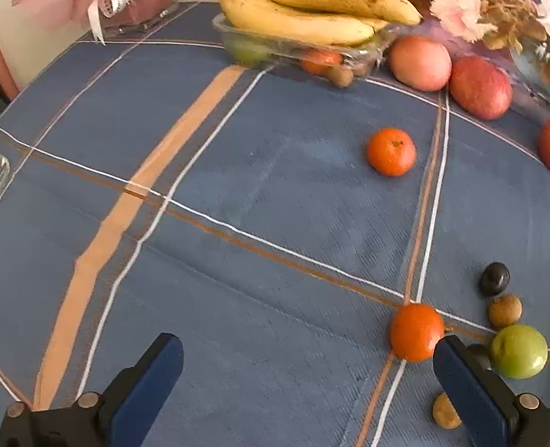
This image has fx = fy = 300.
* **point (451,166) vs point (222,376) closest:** Point (222,376)
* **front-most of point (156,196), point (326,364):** Point (326,364)
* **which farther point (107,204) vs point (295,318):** Point (107,204)
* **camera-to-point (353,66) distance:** 253 millimetres
